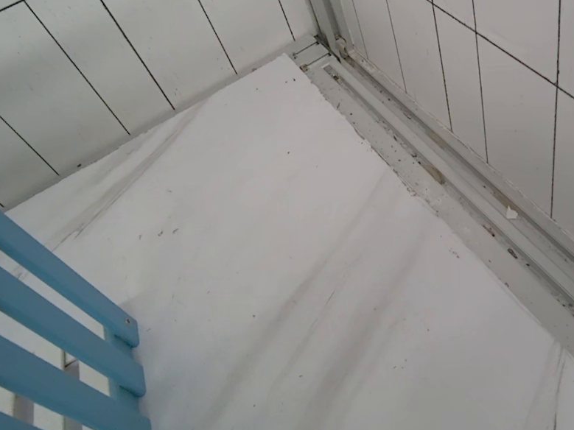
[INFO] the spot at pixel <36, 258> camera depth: 33.6 cm
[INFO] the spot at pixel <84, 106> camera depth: 57.6 cm
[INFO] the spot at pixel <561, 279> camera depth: 31.3 cm
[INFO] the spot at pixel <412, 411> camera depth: 29.1 cm
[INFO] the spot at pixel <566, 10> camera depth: 23.0 cm
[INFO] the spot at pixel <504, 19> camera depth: 28.5 cm
